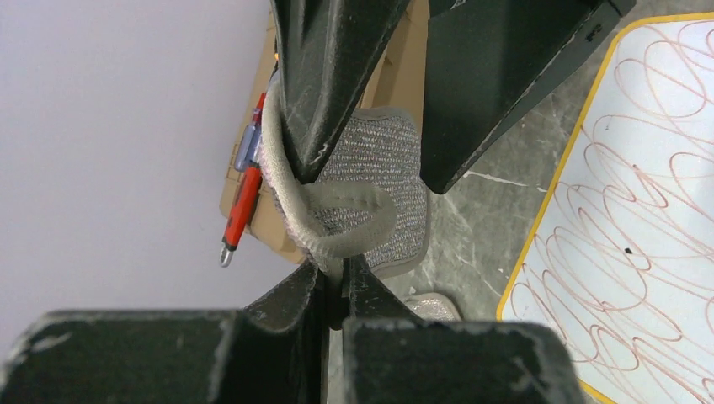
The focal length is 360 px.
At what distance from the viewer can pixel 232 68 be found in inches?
21.59

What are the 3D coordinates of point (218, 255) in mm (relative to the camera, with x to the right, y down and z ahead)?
(-233, 86, 614)

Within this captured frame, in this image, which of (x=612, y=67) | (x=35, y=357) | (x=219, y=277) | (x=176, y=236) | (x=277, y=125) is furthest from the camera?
(x=219, y=277)

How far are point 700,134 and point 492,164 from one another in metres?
0.193

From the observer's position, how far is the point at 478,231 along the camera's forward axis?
45.0cm

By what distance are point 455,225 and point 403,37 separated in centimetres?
24.5

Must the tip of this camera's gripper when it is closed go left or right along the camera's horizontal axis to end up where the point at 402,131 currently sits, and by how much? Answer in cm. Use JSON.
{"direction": "right", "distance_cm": 2.5}

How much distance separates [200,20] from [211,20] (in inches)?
0.60

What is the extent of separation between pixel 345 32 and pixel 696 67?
0.390 m

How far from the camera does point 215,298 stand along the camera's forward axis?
0.633 meters

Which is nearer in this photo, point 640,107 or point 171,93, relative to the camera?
point 640,107

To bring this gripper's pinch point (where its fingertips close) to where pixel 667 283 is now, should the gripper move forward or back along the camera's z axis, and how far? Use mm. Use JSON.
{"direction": "forward", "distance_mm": 152}

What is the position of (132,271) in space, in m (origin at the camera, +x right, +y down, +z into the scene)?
(-0.336, 0.101, 0.541)

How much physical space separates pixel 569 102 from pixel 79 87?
584mm

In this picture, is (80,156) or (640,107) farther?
(80,156)

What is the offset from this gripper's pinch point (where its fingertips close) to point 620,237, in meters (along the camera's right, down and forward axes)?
(0.251, 0.013, 0.184)

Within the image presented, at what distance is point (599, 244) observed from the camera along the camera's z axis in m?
0.344

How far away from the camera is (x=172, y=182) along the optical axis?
540 mm

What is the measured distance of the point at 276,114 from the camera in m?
0.103

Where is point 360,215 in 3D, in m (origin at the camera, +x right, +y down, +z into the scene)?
(0.002, 0.004, 0.123)

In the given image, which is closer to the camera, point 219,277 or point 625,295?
point 625,295

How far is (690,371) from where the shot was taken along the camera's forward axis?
282 millimetres

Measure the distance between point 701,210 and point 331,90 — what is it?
0.357m

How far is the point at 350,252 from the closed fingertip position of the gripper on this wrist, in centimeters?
3.9

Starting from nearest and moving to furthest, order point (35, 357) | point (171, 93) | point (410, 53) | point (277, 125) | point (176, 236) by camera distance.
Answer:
point (35, 357), point (277, 125), point (410, 53), point (171, 93), point (176, 236)

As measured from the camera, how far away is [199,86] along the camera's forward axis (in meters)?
0.527

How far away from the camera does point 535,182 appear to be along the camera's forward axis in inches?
16.05
